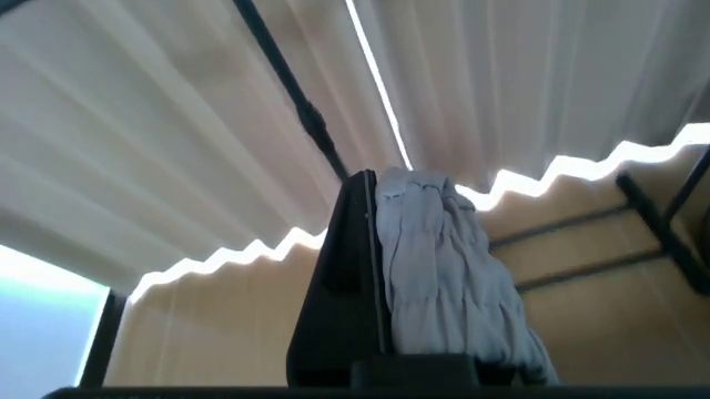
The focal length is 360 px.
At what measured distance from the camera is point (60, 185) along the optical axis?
104.7 centimetres

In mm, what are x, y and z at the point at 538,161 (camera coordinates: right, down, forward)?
(571, -108, 1102)

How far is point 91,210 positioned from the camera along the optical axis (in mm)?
1156

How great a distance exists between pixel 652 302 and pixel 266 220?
116.7 centimetres

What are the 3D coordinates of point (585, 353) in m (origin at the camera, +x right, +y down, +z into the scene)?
(0.602, 0.404, 0.920)

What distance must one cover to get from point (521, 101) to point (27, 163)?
1314mm

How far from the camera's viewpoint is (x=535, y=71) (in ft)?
2.78

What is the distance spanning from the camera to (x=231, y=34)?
717mm

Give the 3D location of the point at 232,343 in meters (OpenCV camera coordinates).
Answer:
(-0.423, 0.524, 1.286)

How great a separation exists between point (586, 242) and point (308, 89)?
90.8cm

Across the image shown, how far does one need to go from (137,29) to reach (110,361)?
1.35 metres

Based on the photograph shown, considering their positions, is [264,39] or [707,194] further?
[707,194]

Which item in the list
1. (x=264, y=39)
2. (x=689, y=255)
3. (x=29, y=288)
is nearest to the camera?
(x=264, y=39)

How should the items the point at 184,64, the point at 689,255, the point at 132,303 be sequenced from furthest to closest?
the point at 132,303 > the point at 689,255 > the point at 184,64

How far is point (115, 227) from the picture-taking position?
1251mm

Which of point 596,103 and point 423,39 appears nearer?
point 423,39

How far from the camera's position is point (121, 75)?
791 mm

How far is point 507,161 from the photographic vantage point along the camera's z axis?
44.94 inches

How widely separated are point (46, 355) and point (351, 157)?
123.5 cm

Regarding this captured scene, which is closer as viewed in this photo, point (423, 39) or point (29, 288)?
point (423, 39)

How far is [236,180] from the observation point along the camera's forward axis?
1.13 m

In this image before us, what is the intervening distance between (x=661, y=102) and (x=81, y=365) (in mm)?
2074

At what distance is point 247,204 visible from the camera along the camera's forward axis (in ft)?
4.02
